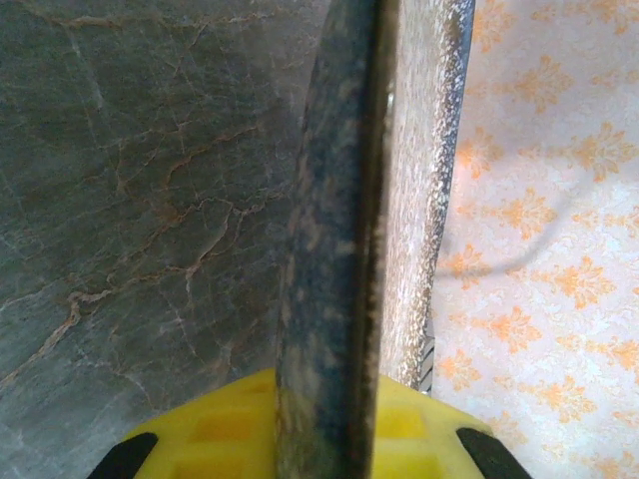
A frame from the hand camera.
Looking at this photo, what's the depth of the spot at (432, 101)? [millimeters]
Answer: ~206 mm.
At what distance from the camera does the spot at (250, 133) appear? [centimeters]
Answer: ~19.2 cm.
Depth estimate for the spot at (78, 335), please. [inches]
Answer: ~5.3 in.
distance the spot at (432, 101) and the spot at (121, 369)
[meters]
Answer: ~0.192 m.
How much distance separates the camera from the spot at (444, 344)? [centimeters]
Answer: ~53.2 cm.
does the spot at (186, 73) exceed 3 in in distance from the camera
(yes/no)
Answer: Yes.
